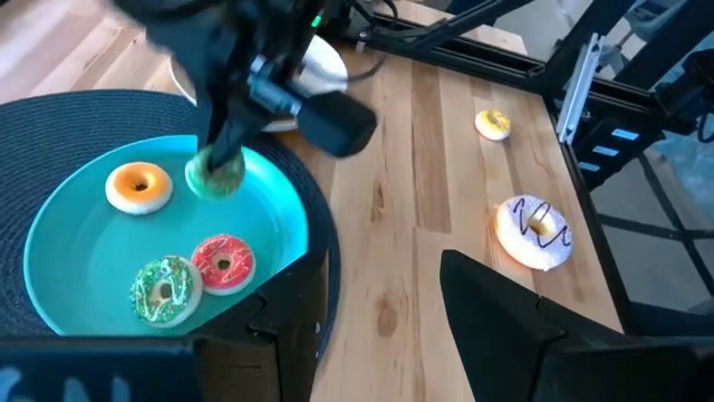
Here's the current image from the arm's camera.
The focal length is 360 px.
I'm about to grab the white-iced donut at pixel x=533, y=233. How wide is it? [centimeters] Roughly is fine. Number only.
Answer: 8
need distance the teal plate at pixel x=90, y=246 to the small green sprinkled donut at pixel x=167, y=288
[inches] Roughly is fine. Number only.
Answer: 3
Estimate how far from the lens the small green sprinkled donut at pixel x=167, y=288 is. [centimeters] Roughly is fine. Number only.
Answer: 26
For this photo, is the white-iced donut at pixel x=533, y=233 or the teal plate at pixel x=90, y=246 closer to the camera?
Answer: teal plate
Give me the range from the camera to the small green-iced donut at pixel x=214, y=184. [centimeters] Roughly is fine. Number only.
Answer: 29
